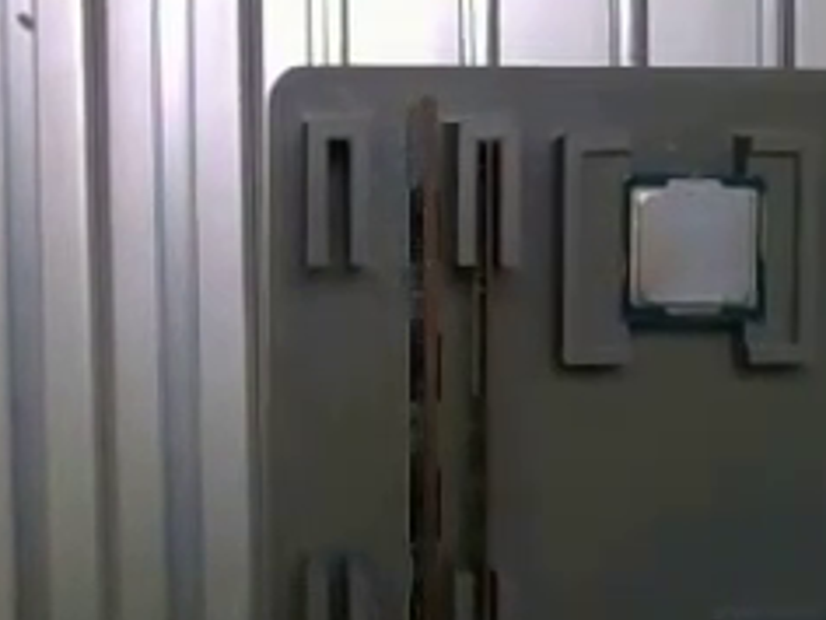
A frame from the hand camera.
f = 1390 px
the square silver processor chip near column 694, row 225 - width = 0.032 meters
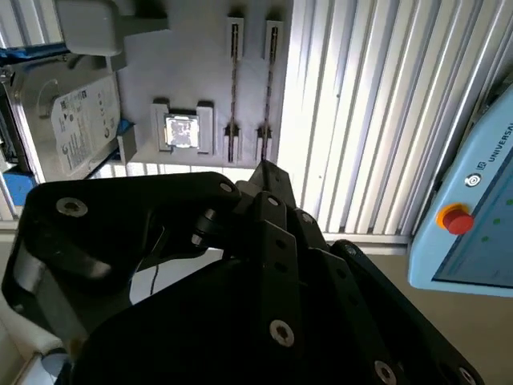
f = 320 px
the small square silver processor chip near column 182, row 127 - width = 0.036 meters
